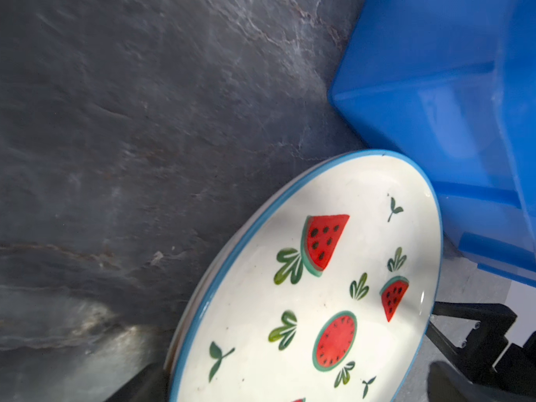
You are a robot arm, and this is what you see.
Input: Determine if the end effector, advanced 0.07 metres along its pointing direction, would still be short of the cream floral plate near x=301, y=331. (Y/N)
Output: N.
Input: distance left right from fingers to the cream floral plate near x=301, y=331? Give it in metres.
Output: right by 0.007
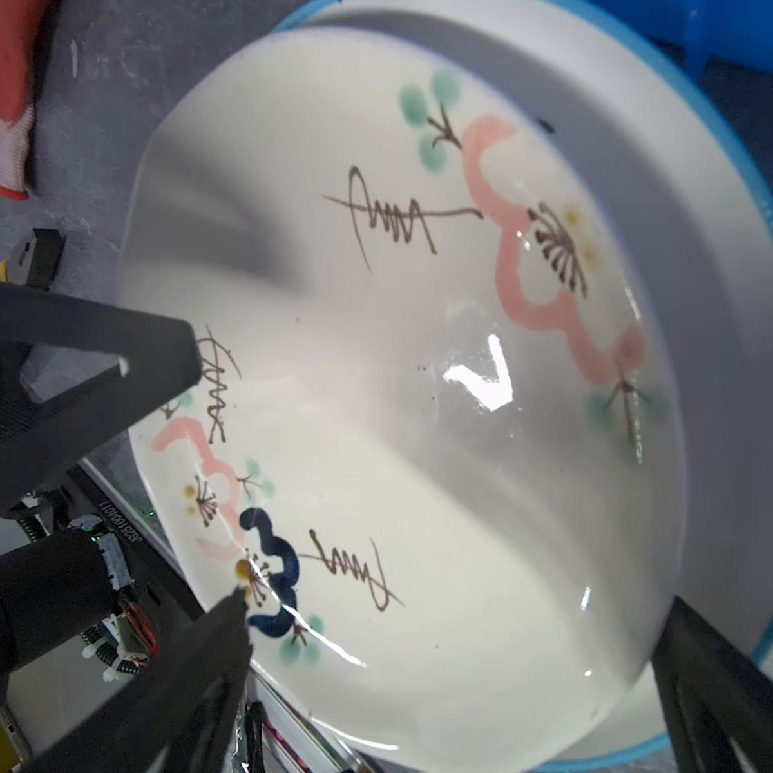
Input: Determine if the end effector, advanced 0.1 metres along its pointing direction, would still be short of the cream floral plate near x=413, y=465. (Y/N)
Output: N.
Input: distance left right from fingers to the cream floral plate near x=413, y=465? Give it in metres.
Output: left by 0.009
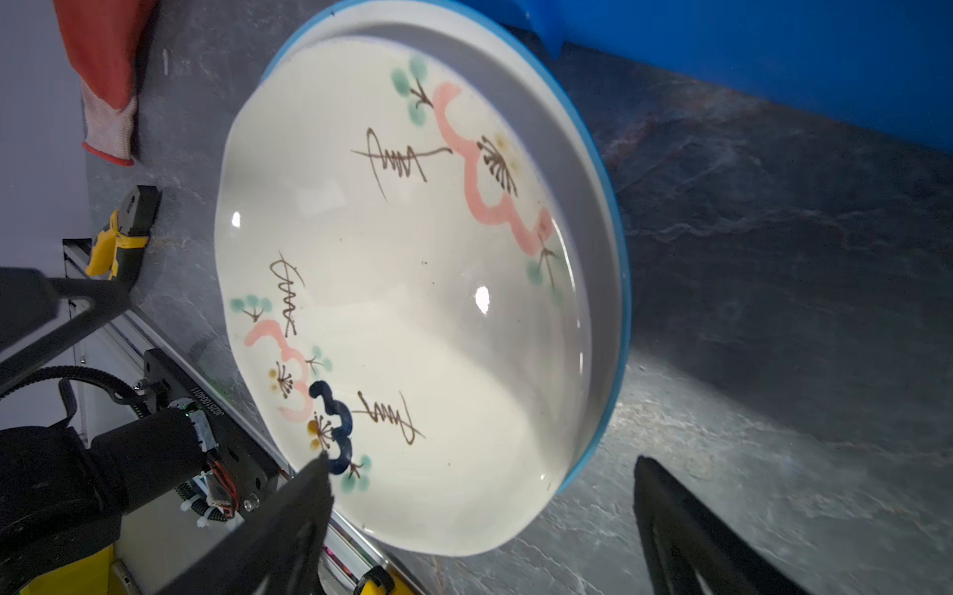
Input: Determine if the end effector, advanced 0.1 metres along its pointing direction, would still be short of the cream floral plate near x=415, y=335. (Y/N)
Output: N.
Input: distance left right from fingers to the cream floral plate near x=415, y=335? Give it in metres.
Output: left by 0.027
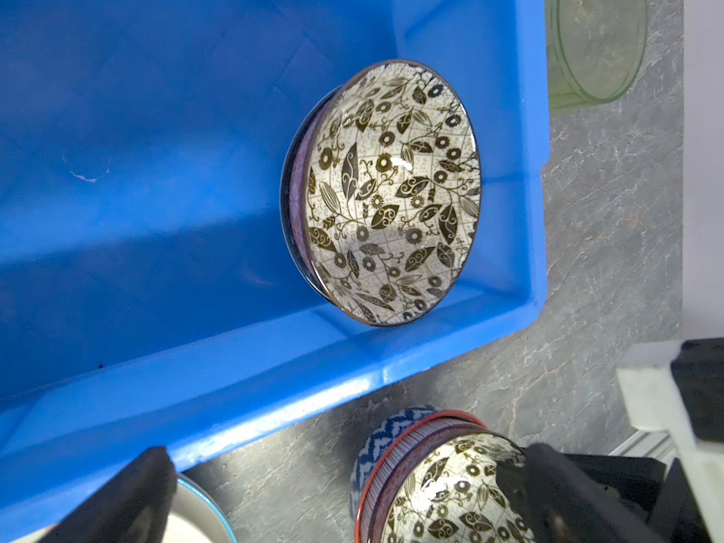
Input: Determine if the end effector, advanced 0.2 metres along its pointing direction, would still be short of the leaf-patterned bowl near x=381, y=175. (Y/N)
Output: N.
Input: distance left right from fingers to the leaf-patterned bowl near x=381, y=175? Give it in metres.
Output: right by 0.028
